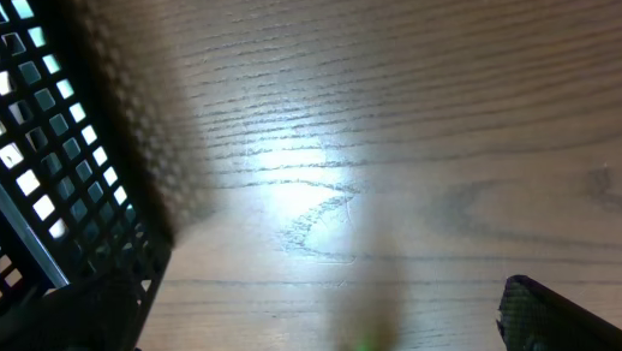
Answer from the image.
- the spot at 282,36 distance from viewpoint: 18.3 cm.
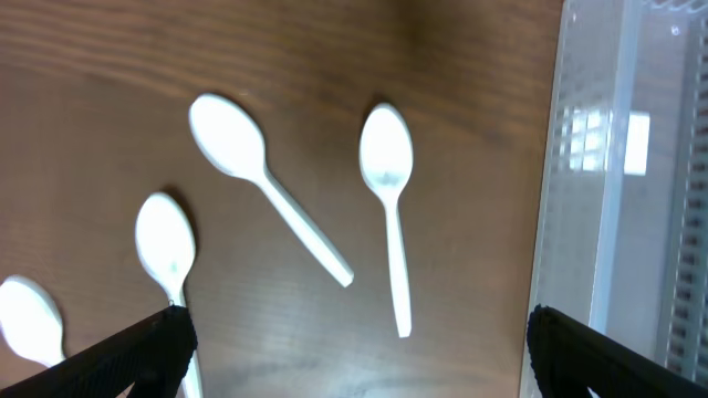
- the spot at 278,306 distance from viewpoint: 26.7 cm.
